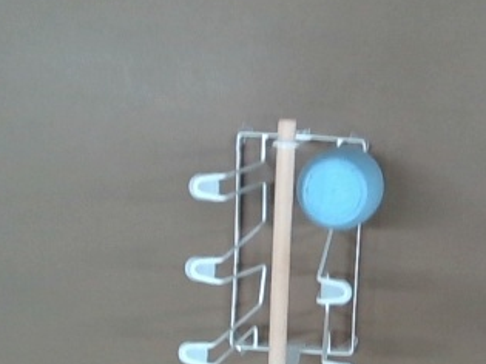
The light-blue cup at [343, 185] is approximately 7 cm in width.
